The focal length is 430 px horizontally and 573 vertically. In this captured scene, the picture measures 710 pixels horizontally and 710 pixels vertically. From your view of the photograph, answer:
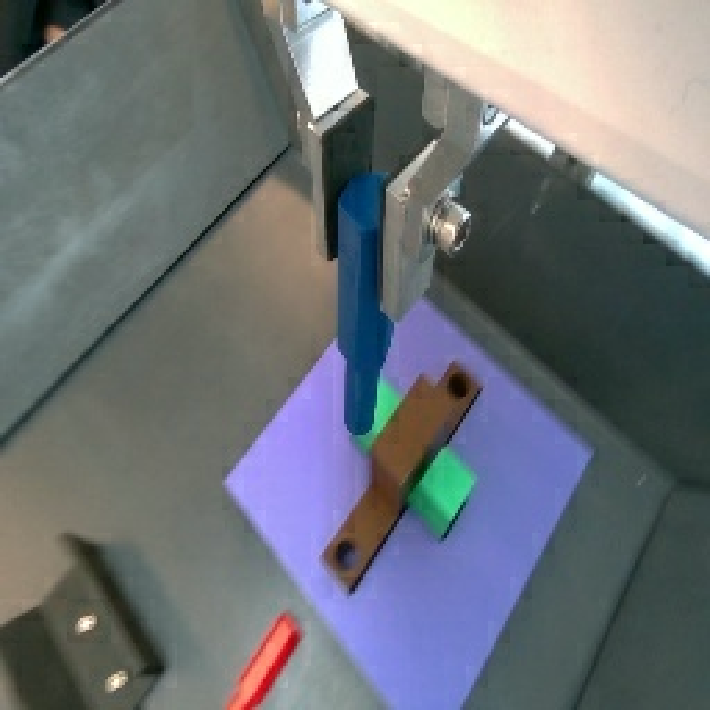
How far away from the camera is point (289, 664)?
37.7 cm

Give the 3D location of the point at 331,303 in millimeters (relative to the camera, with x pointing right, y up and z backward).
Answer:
(-18, 44, -506)

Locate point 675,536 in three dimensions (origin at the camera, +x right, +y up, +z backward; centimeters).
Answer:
(29.1, -12.1, -38.0)

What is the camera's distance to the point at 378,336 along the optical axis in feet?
0.533

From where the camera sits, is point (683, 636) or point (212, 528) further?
point (212, 528)

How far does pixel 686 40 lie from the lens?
5.3 cm

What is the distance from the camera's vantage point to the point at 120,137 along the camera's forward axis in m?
0.496

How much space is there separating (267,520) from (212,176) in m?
0.345

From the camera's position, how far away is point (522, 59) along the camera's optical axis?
0.065 metres

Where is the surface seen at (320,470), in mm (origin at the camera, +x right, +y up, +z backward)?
(-24, -77, -382)

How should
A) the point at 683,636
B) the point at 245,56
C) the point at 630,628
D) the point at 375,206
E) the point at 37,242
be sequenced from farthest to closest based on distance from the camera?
the point at 245,56 → the point at 37,242 → the point at 630,628 → the point at 683,636 → the point at 375,206

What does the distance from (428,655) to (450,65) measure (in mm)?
331

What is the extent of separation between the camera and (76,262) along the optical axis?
483mm

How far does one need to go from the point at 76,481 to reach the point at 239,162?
1.120ft

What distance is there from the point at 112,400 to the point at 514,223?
0.447 metres

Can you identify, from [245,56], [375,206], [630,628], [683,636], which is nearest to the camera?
[375,206]

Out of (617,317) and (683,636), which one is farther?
(617,317)

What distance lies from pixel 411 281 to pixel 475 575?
27.4 cm

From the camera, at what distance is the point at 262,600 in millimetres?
397

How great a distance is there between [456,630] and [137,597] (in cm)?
29.1

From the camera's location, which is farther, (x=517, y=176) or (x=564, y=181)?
(x=517, y=176)

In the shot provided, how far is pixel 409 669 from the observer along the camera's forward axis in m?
0.324

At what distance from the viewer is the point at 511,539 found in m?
0.353
